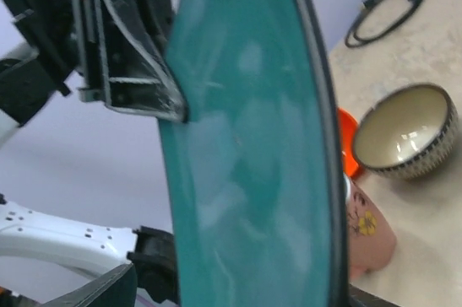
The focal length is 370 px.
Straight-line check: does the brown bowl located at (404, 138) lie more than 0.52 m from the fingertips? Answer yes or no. no
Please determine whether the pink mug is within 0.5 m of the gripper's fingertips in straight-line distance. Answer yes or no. yes
